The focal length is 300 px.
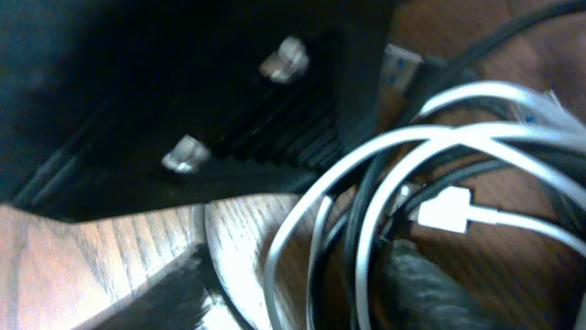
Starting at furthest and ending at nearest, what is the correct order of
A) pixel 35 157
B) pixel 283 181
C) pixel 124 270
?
pixel 124 270 → pixel 283 181 → pixel 35 157

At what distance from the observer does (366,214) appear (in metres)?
0.090

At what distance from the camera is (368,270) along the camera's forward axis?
90 mm

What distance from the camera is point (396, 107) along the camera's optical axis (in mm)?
109

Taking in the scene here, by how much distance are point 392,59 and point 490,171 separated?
53 mm

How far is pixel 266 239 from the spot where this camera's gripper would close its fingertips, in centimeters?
2.2

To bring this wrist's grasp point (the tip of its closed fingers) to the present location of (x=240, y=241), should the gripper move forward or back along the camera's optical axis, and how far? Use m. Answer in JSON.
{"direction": "forward", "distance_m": 0.023}

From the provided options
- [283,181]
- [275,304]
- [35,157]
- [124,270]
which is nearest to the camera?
[35,157]

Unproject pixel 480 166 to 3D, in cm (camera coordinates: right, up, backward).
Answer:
(6.1, -0.1, -9.5)

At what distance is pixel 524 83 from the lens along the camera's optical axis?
0.099m

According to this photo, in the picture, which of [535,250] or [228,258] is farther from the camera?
[228,258]

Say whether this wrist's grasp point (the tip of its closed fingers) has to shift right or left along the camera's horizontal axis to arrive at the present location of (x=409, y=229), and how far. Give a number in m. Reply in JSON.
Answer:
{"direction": "right", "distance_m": 0.041}

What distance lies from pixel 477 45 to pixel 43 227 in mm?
212

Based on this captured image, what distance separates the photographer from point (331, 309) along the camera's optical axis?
10.2cm

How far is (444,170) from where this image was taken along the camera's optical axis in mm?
96

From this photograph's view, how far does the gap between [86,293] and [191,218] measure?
64mm

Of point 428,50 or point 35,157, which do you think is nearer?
point 35,157

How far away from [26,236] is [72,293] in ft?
0.148

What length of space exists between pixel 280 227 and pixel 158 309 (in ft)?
0.165

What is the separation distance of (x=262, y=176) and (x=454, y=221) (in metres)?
0.068

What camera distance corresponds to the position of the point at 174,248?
12.6 cm

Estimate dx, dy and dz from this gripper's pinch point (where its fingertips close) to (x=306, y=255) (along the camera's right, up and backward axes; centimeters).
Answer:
(0.6, 0.1, -1.4)

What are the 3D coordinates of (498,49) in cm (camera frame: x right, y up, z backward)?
(7.3, 4.0, -10.3)

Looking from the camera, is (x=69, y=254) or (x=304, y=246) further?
(x=69, y=254)

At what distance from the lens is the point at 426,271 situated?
7.8 cm

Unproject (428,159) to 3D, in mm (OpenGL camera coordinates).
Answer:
(42, 1, -90)

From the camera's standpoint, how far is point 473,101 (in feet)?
0.335
